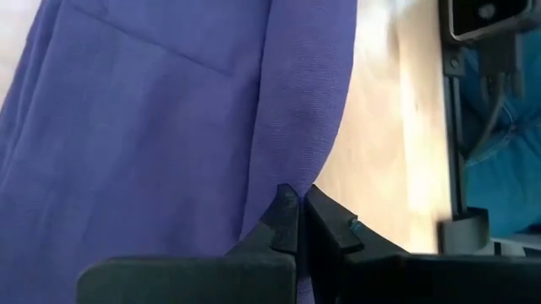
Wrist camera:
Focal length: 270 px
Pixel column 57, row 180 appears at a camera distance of 0.104 m.
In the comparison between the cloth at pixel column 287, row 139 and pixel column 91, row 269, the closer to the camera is pixel column 91, row 269.
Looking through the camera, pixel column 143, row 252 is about 0.116 m away.
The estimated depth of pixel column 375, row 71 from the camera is 0.172 m.
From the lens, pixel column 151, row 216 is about 0.117 m away.
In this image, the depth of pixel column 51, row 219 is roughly 0.103 m.
